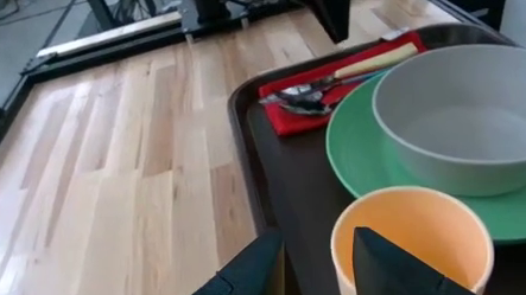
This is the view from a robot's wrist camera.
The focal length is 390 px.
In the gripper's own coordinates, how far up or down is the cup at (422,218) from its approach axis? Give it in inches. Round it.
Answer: down: 2 inches
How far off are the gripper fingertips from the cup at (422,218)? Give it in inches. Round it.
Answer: ~6 inches
